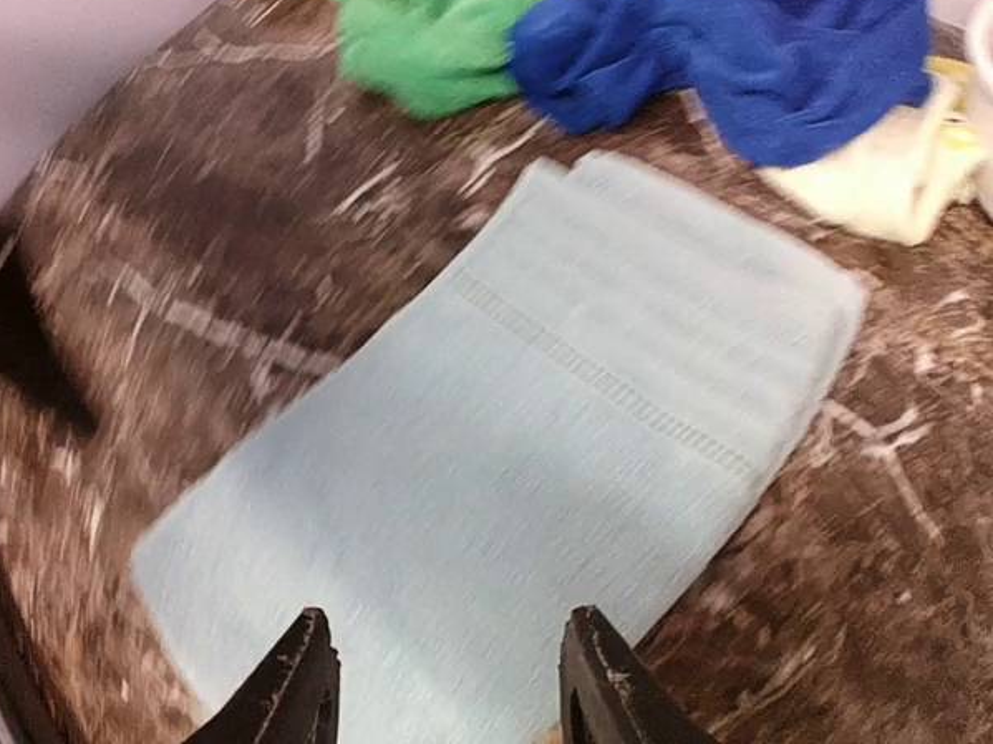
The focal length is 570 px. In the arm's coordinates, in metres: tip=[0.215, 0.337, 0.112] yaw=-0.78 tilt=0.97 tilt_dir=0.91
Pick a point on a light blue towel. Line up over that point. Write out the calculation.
Light blue towel: pixel (549, 441)
Where the gripper would land: (501, 637)
Gap right in the image ≈ 0.021 m
Gap up in the image ≈ 0.070 m
Image right, in the arm's axes = (cos(yaw), sin(yaw)) = (cos(-0.78), sin(-0.78)) = (0.711, -0.703)
Image up, in the arm's axes = (-sin(yaw), cos(yaw)) = (0.703, 0.711)
Move = gap right × image right + gap up × image up = 0.021 × (0.711, -0.703) + 0.070 × (0.703, 0.711) = (0.064, 0.035) m
New position = tip + move = (0.215, 0.337) + (0.064, 0.035) = (0.279, 0.372) m
Distance to move = √(0.064² + 0.035²) = 0.073 m
Lined up already (within 0.02 m)? 0.073 ≥ 0.02, so no
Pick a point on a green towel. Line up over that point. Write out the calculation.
Green towel: pixel (426, 14)
Where the gripper would land: (501, 637)
Gap right in the image ≈ -0.026 m
Gap up in the image ≈ 0.357 m
Image right, in the arm's axes = (cos(yaw), sin(yaw)) = (cos(-0.78), sin(-0.78)) = (0.711, -0.703)
Image up, in the arm's axes = (-sin(yaw), cos(yaw)) = (0.703, 0.711)
Move = gap right × image right + gap up × image up = -0.026 × (0.711, -0.703) + 0.357 × (0.703, 0.711) = (0.232, 0.272) m
New position = tip + move = (0.215, 0.337) + (0.232, 0.272) = (0.447, 0.609) m
Distance to move = √(0.232² + 0.272²) = 0.358 m
Lined up already (within 0.02 m)? 0.358 ≥ 0.02, so no
